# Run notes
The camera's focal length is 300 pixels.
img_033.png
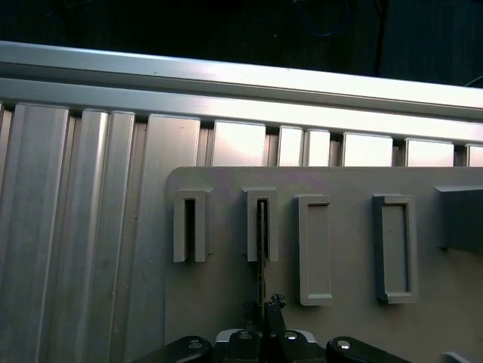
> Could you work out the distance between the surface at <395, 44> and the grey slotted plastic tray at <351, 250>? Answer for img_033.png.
1154 millimetres.
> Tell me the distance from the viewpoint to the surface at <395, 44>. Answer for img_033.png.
1063 millimetres.
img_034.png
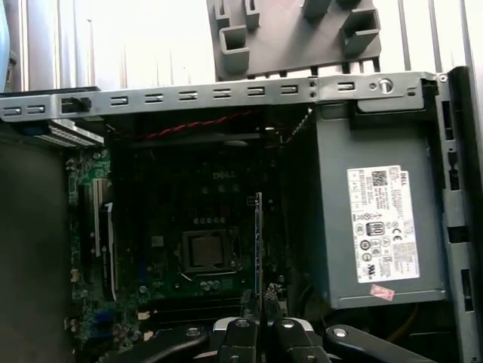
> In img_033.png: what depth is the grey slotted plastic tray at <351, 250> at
172 millimetres.
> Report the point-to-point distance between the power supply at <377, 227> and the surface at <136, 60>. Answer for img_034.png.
330 millimetres.
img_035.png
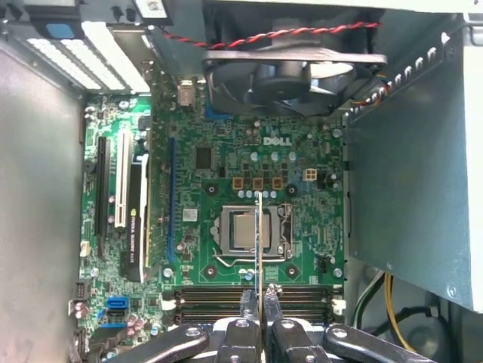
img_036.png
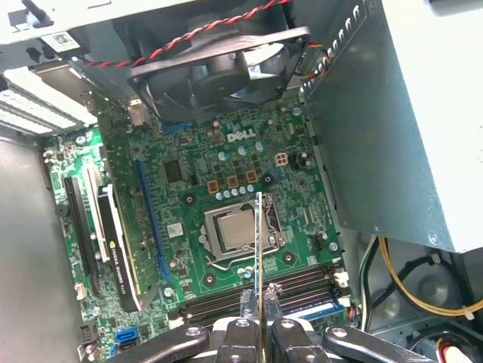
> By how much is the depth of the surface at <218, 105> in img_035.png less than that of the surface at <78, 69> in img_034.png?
149 millimetres.
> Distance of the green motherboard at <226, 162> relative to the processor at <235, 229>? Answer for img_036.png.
63 millimetres.
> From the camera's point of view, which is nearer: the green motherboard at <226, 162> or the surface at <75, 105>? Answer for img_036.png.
The surface at <75, 105>.
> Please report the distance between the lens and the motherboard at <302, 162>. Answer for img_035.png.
283 millimetres.
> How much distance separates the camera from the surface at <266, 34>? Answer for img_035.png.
136 millimetres.
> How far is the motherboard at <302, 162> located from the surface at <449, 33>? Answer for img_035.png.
149 millimetres.
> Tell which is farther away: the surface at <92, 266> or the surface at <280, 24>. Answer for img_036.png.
The surface at <92, 266>.
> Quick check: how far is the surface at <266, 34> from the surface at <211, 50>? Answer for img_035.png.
27 millimetres.
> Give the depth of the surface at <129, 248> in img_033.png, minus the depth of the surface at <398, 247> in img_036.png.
-121 millimetres.
